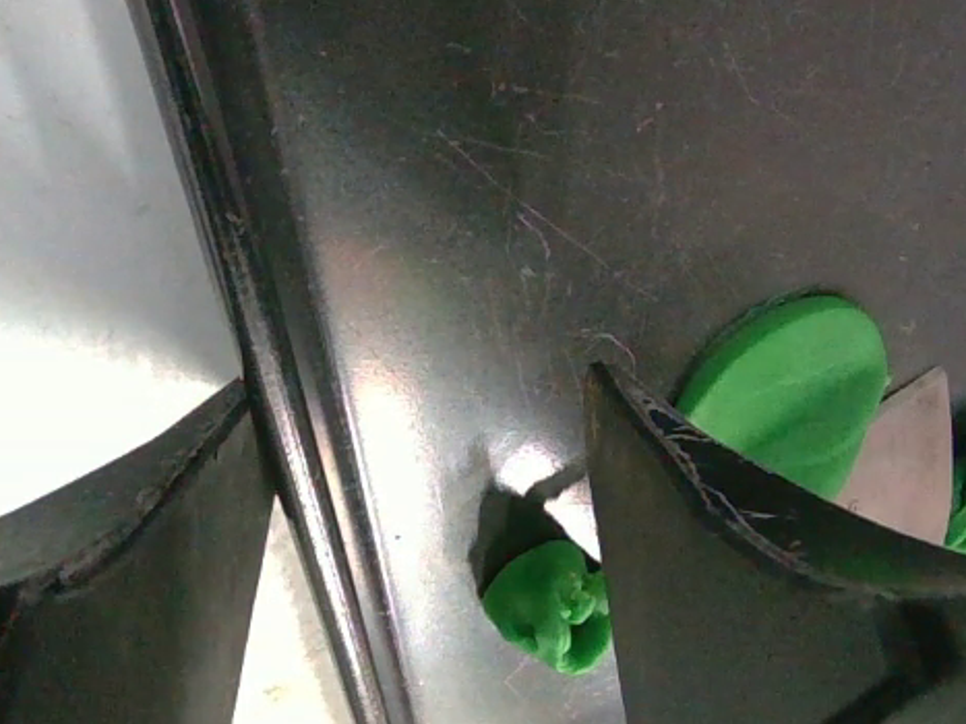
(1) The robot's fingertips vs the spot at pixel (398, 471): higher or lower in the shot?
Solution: The robot's fingertips are higher in the shot.
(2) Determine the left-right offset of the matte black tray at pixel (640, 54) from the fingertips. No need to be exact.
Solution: Approximately 3 cm to the right.
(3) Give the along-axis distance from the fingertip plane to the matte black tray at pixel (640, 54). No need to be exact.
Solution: 4 cm or so.
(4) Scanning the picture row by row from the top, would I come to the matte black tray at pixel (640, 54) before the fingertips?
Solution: Yes.
